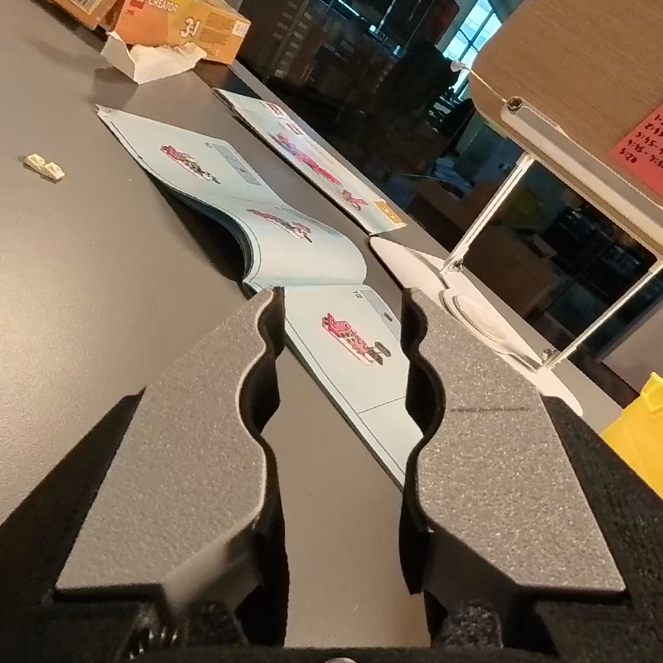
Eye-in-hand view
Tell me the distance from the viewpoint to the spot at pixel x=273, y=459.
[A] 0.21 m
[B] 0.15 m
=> A
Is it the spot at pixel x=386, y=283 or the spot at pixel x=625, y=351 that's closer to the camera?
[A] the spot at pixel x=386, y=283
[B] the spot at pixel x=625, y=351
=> A
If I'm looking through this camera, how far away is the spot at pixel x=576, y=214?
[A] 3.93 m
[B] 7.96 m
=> A
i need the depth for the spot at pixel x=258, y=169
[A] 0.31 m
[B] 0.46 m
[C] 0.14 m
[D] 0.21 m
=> B
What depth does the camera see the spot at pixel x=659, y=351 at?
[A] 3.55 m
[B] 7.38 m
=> A
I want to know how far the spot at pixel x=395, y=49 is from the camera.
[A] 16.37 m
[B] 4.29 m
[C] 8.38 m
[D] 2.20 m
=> B
